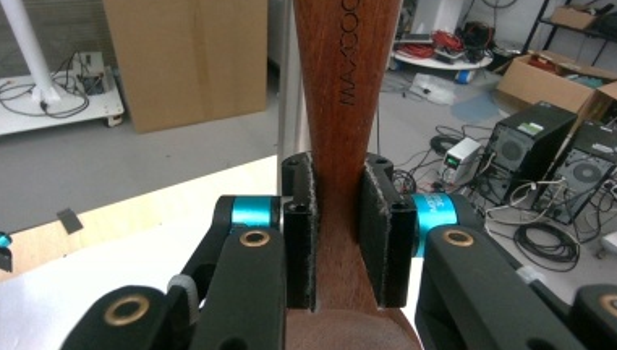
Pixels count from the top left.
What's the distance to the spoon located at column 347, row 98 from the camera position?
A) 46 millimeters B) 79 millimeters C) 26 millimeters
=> B)
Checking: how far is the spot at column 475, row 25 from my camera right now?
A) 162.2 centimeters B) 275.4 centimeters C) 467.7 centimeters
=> B)
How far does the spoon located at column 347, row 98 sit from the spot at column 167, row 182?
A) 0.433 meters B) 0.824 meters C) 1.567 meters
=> C)
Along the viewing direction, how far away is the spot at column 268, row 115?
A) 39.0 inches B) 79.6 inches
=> B)
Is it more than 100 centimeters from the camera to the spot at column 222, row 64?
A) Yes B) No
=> A)
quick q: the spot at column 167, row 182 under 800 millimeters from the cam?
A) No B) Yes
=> A)
